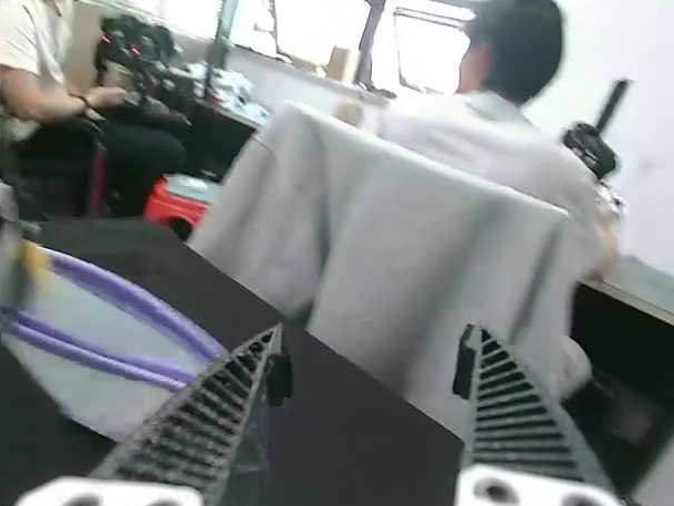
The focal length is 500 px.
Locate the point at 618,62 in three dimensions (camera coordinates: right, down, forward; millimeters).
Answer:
(1017, -689, 1833)

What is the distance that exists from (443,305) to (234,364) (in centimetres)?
52.1

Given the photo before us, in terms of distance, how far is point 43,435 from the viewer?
0.352m

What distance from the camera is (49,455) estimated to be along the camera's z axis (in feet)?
1.112

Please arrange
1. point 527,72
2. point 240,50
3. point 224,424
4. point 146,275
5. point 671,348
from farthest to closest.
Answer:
1. point 240,50
2. point 671,348
3. point 527,72
4. point 146,275
5. point 224,424

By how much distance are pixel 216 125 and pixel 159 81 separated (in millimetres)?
280

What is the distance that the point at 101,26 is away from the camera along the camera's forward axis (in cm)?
204.8

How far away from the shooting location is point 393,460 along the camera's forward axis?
43.1 centimetres

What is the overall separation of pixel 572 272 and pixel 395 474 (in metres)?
0.315

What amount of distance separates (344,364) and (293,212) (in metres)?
0.229

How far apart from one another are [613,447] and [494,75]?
3.352ft

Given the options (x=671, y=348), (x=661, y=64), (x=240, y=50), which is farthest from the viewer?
(x=240, y=50)

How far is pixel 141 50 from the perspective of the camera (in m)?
2.137

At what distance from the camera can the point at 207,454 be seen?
0.286 feet

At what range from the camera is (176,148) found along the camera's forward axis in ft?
6.083

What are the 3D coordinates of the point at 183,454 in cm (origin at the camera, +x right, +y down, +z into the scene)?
(-2.6, 3.5, 8.6)

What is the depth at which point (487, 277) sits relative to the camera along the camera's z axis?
0.587m

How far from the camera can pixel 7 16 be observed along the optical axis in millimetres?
1361

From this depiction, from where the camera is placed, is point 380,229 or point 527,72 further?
point 527,72

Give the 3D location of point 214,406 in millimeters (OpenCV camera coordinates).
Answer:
(-24, 30, 98)

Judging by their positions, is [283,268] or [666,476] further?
[666,476]

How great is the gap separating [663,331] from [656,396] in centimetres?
16.7
